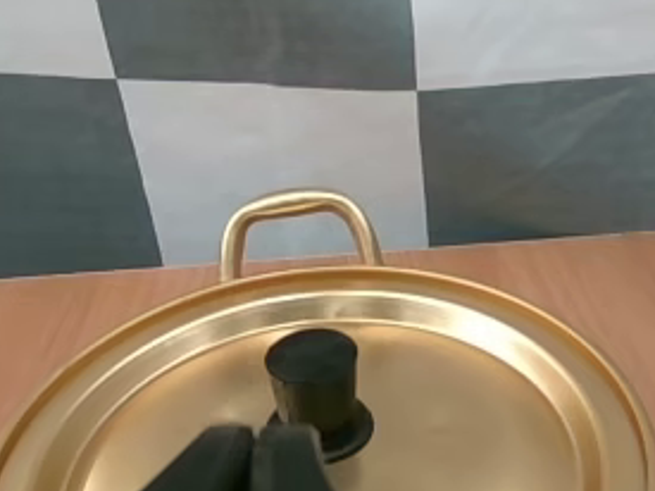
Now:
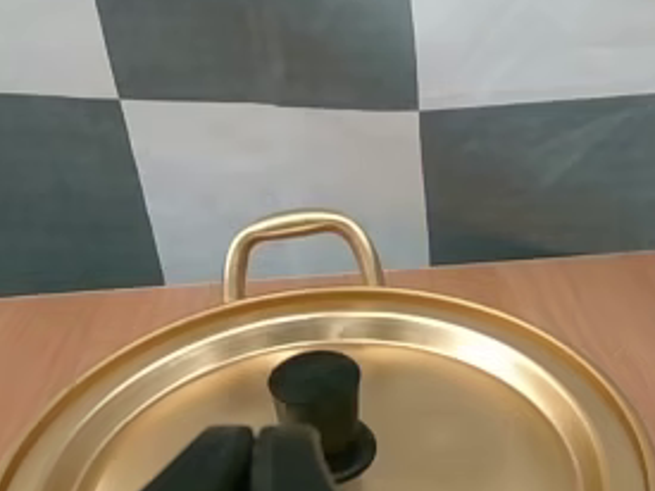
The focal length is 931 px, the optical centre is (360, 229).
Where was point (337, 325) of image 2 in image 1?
[334, 304]
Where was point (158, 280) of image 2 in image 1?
[156, 260]
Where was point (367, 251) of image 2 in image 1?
[365, 230]
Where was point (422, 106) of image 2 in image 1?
[420, 86]
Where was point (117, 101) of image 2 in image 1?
[114, 81]
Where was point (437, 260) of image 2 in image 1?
[435, 241]
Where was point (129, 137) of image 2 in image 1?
[127, 117]
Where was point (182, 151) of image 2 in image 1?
[179, 131]
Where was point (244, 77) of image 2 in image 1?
[241, 57]
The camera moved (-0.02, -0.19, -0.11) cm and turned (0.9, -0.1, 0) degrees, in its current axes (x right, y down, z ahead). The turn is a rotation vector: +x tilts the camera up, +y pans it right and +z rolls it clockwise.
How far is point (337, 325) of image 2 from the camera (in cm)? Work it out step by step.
In image 1: (334, 304)
Lens distortion: small
Corrected for the turn = (334, 304) rotated by (-0.9, 0.1, 0) degrees = (336, 319)
Parallax in y = 319 − 325 = -6 px, too small to triangulate
Depth ≈ 30.5 cm
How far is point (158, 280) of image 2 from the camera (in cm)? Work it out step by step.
In image 1: (156, 260)
Lens distortion: small
Corrected for the turn = (156, 260) rotated by (-0.9, 0.1, 0) degrees = (158, 275)
Parallax in y = 275 − 280 = -5 px, too small to triangulate
Depth ≈ 53.8 cm
